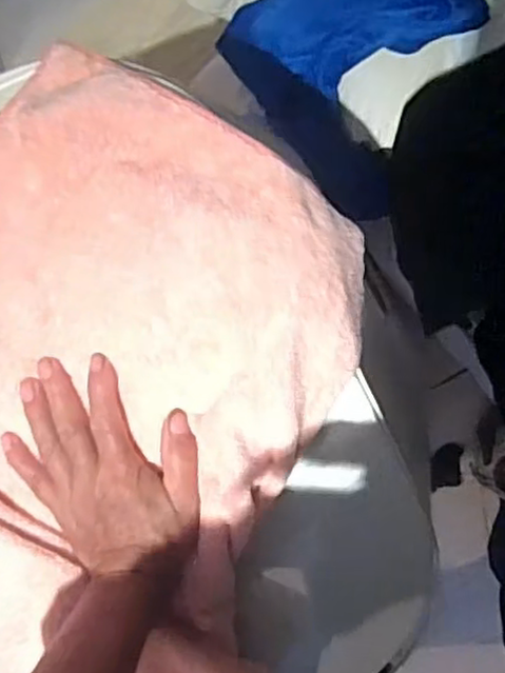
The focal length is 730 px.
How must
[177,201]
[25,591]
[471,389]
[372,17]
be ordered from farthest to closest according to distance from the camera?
1. [471,389]
2. [372,17]
3. [25,591]
4. [177,201]

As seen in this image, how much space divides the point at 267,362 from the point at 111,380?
0.118m

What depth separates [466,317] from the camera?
2.004ft

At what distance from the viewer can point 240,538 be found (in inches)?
20.38

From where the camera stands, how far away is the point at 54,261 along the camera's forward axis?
1.700ft

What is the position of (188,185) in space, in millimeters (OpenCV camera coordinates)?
(-40, -100, 495)

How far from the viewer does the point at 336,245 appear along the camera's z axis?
50.4 centimetres

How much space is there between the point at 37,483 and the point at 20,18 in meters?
0.760

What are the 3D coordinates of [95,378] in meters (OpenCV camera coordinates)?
(-0.107, 0.030, 0.532)

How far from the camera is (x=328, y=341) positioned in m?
0.494

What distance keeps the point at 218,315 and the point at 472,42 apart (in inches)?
17.16

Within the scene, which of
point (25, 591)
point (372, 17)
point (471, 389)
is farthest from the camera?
point (471, 389)

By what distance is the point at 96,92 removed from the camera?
1.652ft

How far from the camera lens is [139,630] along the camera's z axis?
19.31 inches

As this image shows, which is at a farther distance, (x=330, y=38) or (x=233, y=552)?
(x=330, y=38)

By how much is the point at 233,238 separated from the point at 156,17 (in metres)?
0.654

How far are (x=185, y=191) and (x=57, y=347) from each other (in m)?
0.145

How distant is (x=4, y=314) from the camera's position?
53.6 centimetres

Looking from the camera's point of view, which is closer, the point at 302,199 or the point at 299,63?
the point at 302,199

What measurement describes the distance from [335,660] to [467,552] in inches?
19.40

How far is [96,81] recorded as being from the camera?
509 mm

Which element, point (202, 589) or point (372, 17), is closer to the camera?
point (202, 589)

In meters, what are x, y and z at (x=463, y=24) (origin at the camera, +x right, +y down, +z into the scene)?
(0.209, -0.306, 0.701)
